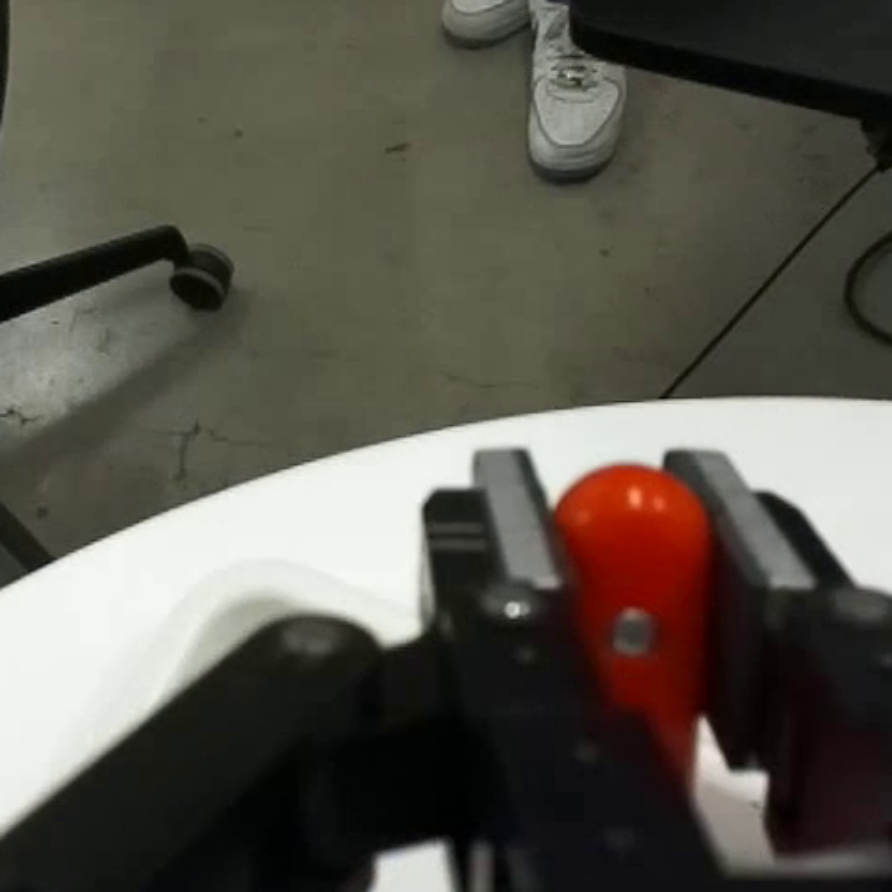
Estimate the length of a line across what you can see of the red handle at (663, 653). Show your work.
Actual size ~ 3.4 cm
Edges: (619, 464), (690, 766)
Size in the image = sqrt((690 - 619)**2 + (766 - 464)**2) = 310 px
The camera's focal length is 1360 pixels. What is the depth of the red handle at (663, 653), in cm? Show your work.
Depth = focal length * actual size / size in the image = 1360 * 3.4 / 310 = 14.9 cm
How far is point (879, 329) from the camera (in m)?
1.333
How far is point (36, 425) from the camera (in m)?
1.470
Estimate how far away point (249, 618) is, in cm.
40.7
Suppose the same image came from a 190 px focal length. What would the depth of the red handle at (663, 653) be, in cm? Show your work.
Depth = focal length * actual size / size in the image = 190 * 3.4 / 310 = 2.1 cm
